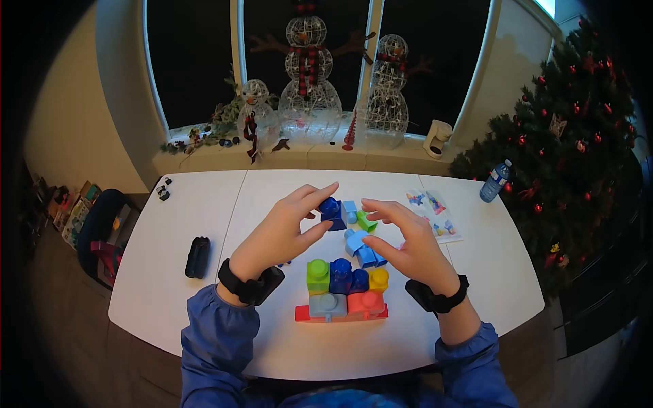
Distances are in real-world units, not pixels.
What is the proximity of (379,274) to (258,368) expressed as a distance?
0.331m

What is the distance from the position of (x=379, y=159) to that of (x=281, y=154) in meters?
0.647

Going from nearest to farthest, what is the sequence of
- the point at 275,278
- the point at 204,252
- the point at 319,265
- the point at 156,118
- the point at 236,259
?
1. the point at 236,259
2. the point at 319,265
3. the point at 275,278
4. the point at 204,252
5. the point at 156,118

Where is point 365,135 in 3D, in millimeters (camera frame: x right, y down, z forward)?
(195, -488, 1339)

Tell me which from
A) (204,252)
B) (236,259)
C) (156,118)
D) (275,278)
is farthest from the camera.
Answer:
(156,118)

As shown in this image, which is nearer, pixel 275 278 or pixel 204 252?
pixel 275 278

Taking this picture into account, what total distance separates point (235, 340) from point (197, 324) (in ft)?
0.194

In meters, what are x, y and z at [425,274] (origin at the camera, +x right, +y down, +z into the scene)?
(0.115, 0.087, 0.245)

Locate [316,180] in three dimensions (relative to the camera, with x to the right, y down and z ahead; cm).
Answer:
(-6.3, -8.5, 64.6)

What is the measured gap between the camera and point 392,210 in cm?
25.5

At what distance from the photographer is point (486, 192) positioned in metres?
0.637

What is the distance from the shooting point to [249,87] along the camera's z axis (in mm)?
966

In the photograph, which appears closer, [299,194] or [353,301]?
[299,194]

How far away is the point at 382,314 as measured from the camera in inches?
14.91

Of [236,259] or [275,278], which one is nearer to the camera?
[236,259]

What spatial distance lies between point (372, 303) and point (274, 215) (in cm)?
19.6

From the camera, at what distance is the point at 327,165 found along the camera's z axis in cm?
134.9

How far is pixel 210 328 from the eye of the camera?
0.658 ft

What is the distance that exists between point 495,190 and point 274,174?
79.5 centimetres

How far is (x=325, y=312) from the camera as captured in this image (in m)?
0.303

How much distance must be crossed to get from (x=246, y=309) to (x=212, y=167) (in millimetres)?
1201

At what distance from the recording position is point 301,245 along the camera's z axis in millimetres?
256

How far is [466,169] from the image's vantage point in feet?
3.409
